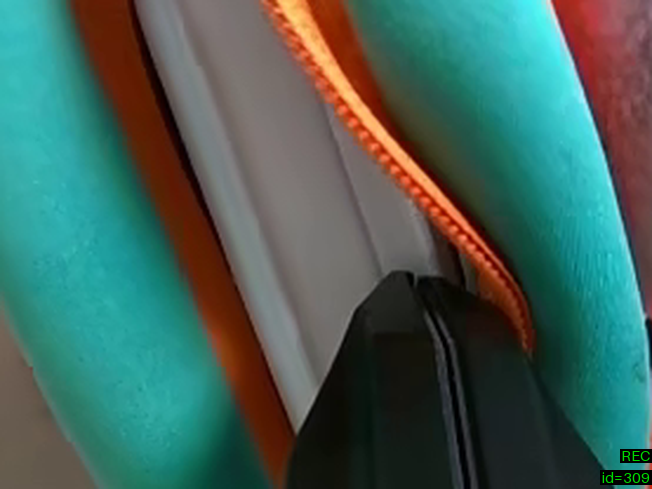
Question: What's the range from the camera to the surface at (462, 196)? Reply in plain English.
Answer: In this image, the depth of the surface at (462, 196) is roughly 10.4 centimeters.

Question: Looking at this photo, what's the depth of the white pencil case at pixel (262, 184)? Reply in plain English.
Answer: The white pencil case at pixel (262, 184) has a depth from the camera of 11.9 centimeters.

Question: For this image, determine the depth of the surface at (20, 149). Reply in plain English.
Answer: The distance from the camera to the surface at (20, 149) comes out to 10.4 centimeters.

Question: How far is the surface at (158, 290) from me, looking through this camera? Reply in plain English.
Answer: The z-distance from the camera to the surface at (158, 290) is 11.5 centimeters.

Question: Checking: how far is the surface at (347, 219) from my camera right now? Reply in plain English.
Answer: Seen from the camera, the surface at (347, 219) lies at a depth of 12.0 centimeters.

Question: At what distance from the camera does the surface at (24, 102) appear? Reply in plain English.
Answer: The camera is separated from the surface at (24, 102) by 10.4 centimeters.

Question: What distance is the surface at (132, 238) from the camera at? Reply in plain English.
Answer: The distance from the camera to the surface at (132, 238) comes out to 11.2 centimeters.

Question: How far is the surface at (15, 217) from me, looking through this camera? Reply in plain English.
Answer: Measured from the camera, the surface at (15, 217) is 10.5 centimeters away.

